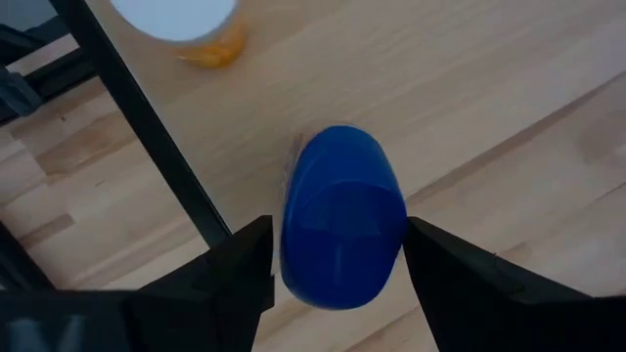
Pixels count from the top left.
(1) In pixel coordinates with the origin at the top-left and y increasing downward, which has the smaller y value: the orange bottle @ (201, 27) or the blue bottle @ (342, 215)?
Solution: the orange bottle
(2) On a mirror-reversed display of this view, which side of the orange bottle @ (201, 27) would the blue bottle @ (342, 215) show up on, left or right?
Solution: left
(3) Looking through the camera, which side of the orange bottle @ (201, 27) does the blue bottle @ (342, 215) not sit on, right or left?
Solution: left
